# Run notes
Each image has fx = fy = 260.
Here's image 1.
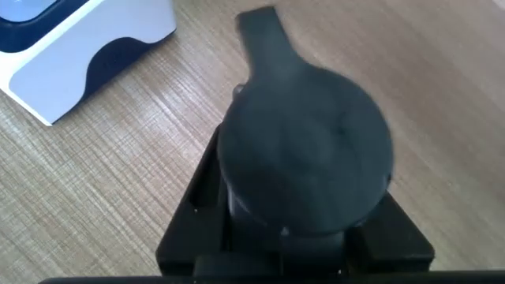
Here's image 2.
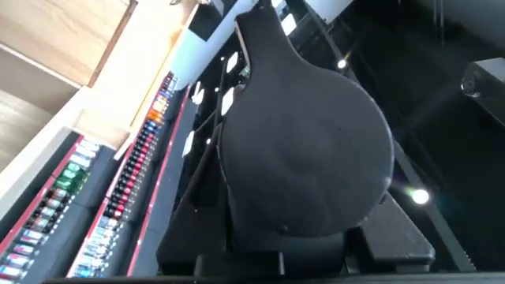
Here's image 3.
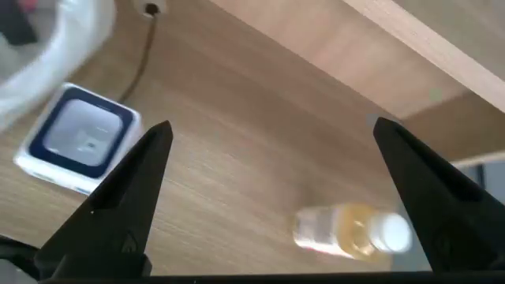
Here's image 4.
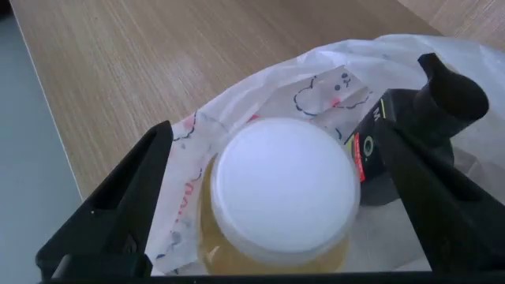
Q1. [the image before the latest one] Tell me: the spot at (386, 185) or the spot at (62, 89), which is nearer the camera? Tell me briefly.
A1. The spot at (62, 89), by the look of it.

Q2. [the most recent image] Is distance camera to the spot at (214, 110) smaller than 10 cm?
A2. no

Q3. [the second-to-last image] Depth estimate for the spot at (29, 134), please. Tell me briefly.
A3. 30.8 cm or so.

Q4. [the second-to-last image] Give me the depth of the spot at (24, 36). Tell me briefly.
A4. About 32.3 cm from the camera.

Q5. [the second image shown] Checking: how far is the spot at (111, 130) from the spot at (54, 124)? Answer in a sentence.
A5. I'd say 28.4 cm.

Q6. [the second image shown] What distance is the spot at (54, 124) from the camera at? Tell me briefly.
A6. Maybe 55.8 cm.

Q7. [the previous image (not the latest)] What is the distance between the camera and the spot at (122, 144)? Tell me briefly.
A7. Somewhere near 33.4 cm.

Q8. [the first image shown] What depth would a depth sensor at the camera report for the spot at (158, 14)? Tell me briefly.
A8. 18.3 cm.

